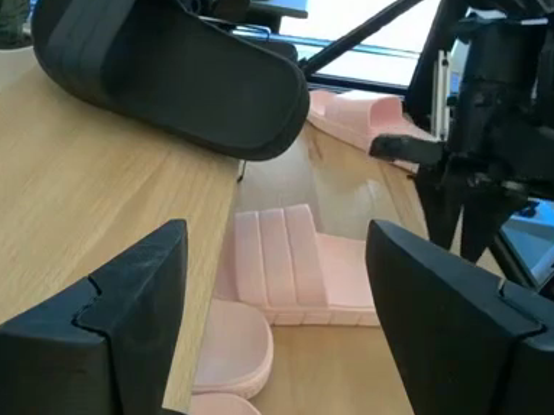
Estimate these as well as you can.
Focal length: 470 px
**Question:** Operator question: how far should I jog the arm left/right and up/down to center on the pink slide seen at (235, 357)?
**Answer:** 0.3 in left, 7.7 in down

**Question:** Please give the horizontal and the vertical move that line up the jaws with the neighbour slide seen at (292, 272).
**Answer:** 1.6 in right, 6.7 in down

**Question:** How far ahead of the fingertips, in the direction they point, is the neighbour slide seen at (292, 272)?
**Answer:** 9.8 in

**Question:** Give the along-axis distance from the fingertip plane to the pink slide seen at (235, 357).
**Answer:** 7.0 in

